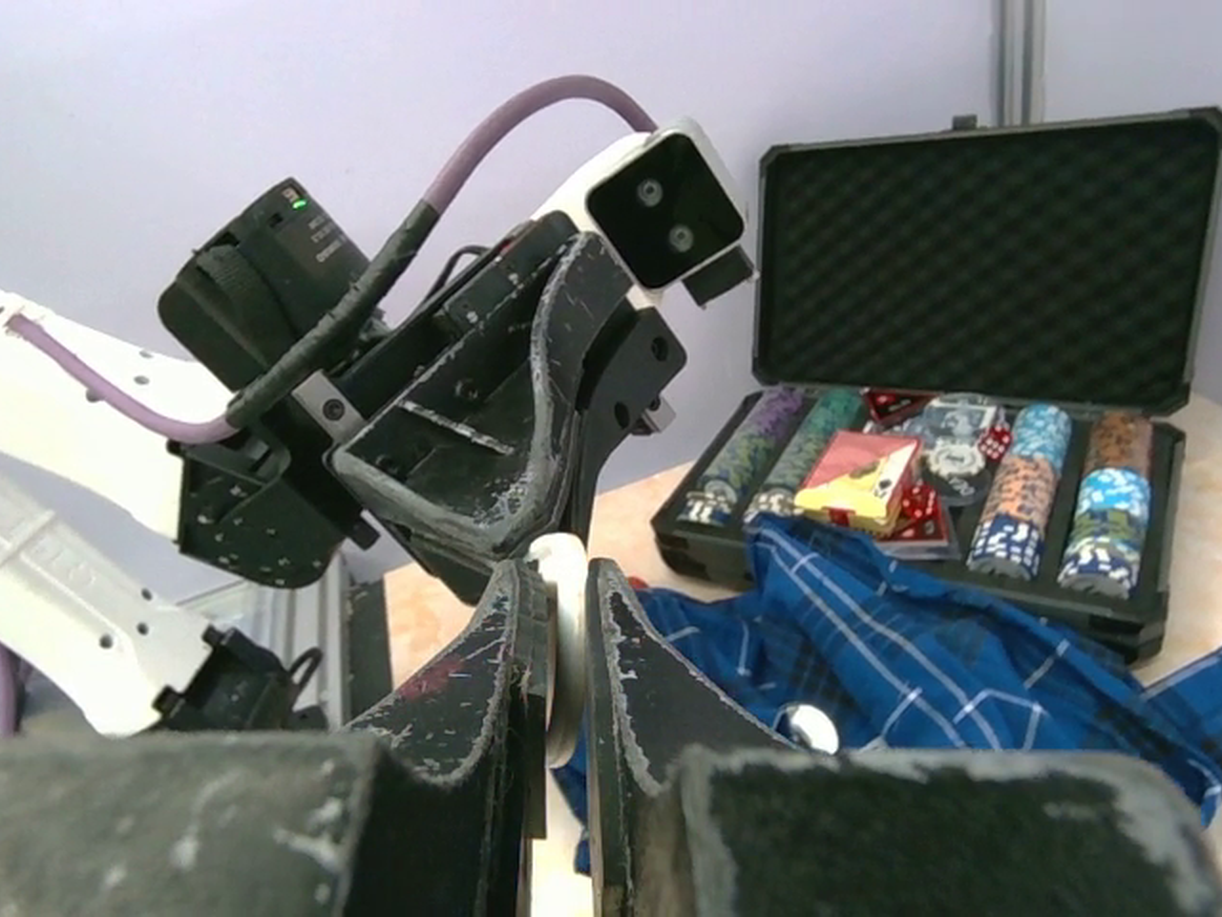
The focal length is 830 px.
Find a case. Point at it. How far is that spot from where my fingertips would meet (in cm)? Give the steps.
Where the fingertips would meet: at (568, 578), depth ≈ 14.9 cm
Case: at (986, 253), depth ≈ 63.2 cm
Forward = object depth − fingertip depth = 63.2 − 14.9 = 48.3 cm
Right of the fingertips ≈ 30.8 cm
Down from the fingertips ≈ -18.3 cm
Distance = √(forward² + right² + down²) = √(48.3² + 30.8² + (-18.3)²) = 60.1 cm
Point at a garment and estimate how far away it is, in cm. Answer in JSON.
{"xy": [936, 669], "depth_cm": 41.5}
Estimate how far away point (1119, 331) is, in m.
0.594
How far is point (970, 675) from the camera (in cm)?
40.8
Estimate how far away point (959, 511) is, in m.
0.561
